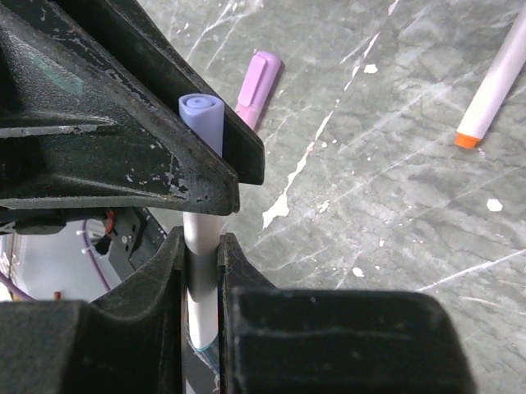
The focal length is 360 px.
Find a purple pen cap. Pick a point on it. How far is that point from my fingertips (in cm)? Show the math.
Where the fingertips would meet: at (208, 240), depth ≈ 14.9 cm
Purple pen cap: at (263, 69), depth ≈ 28.0 cm
Forward = object depth - fingertip depth = 28.0 - 14.9 = 13.1 cm
Right of the fingertips ≈ 3.8 cm
Down from the fingertips ≈ -11.8 cm
Straight-line distance = √(forward² + right² + down²) = √(13.1² + 3.8² + (-11.8)²) = 18.0 cm
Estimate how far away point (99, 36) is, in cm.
10.3
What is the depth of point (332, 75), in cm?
25.7
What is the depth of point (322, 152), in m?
0.268
